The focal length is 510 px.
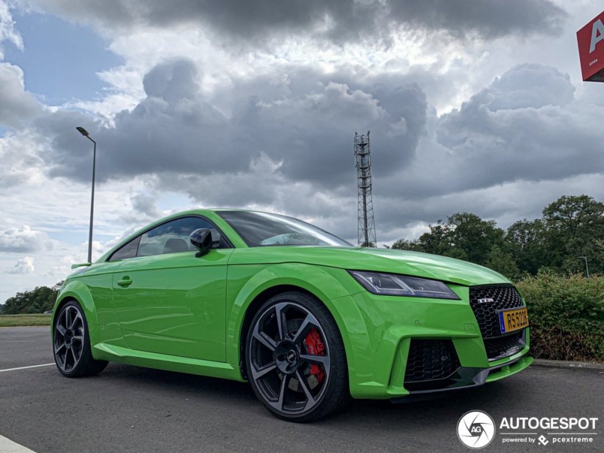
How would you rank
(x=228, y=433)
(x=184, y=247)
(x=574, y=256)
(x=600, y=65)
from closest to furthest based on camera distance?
(x=228, y=433), (x=184, y=247), (x=600, y=65), (x=574, y=256)

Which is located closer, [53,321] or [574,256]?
[53,321]

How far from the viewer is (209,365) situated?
361cm

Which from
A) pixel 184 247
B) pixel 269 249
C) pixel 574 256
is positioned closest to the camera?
pixel 269 249

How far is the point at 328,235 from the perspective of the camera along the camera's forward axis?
474cm

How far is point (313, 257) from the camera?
3.25 m

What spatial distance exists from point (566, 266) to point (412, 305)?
72.6m

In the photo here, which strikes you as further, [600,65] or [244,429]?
[600,65]

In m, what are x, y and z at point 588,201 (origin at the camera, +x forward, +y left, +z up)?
(68.88, -38.43, 3.36)

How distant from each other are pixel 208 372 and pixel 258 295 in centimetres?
73

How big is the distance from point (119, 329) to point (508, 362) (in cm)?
313

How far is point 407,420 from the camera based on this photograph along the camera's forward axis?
3162 mm

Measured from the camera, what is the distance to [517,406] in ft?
11.2

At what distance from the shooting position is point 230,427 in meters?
3.12

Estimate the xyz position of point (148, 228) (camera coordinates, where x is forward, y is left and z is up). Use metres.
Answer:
(4.81, 1.44, -0.02)

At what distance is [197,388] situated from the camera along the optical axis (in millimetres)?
4258

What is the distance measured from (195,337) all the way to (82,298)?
1.82 meters

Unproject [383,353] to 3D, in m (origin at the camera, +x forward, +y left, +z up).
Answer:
(2.82, -0.45, -0.69)

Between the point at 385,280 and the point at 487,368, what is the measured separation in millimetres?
777

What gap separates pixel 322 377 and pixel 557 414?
1526 mm

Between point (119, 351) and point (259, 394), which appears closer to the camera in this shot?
point (259, 394)

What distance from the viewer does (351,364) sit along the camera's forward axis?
289cm

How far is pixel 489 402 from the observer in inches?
137
